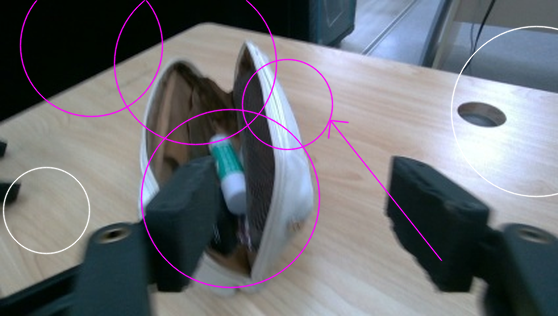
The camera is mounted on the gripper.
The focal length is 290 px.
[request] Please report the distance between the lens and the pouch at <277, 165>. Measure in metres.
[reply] ~0.158 metres
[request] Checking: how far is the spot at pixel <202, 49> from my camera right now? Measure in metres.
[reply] ~0.525 metres
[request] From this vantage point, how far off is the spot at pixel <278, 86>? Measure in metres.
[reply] ~0.220 metres
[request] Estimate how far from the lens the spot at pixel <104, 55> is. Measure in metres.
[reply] ~0.874 metres
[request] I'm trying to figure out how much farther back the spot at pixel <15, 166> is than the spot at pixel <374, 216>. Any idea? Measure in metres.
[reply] ~0.089 metres
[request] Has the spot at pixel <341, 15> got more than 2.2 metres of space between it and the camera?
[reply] No
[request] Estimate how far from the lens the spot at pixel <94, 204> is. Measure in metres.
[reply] ~0.286 metres
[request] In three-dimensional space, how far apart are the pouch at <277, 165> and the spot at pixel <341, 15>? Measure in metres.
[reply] ~1.823 metres
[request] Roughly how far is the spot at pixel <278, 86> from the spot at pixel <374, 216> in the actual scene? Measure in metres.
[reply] ~0.139 metres
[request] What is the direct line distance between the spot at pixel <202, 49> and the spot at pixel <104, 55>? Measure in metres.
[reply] ~0.539 metres
